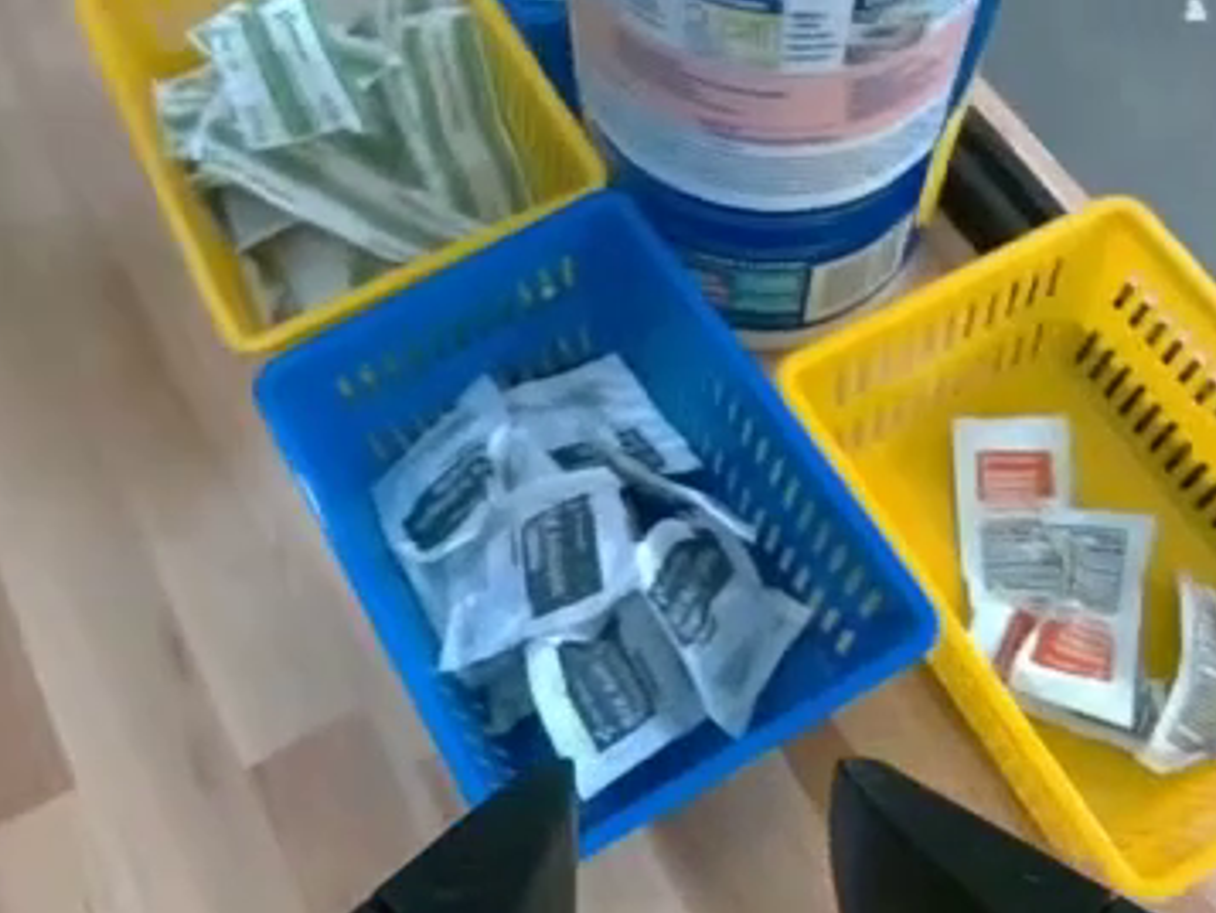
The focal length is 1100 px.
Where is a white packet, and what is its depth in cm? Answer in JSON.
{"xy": [611, 683], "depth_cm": 27.6}
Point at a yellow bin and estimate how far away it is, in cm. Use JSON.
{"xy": [1081, 325], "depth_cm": 32.0}
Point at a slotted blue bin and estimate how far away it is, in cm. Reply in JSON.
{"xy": [573, 291], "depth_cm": 31.6}
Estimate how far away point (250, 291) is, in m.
0.320
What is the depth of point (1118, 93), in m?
1.458
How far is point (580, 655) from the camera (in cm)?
27.4
